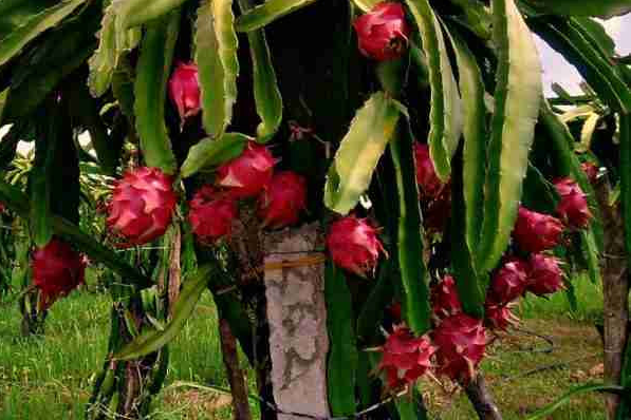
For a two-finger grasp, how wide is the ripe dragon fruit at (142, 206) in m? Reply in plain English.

Around 0.09 m, I'd say.

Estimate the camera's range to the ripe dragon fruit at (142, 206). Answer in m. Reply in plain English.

Roughly 1.71 m.

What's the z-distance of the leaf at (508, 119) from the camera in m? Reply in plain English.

Maybe 1.69 m.

